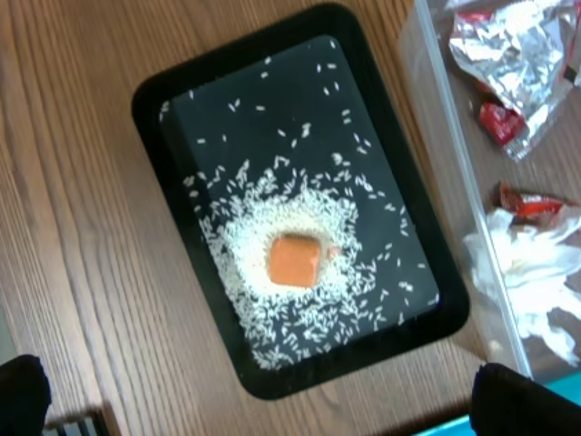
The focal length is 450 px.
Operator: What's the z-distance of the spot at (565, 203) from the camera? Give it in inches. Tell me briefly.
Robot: From the viewpoint of this photo, the spot at (565, 203) is 14.3 inches away.
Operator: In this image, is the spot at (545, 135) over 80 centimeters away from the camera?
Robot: no
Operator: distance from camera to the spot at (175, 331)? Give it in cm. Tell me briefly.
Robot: The spot at (175, 331) appears at a camera distance of 38.6 centimeters.
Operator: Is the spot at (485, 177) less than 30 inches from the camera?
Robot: yes
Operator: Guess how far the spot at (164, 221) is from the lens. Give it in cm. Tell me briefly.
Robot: The spot at (164, 221) is at a depth of 38.4 centimeters.
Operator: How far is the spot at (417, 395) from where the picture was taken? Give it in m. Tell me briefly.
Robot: The distance between the lens and the spot at (417, 395) is 0.386 meters.
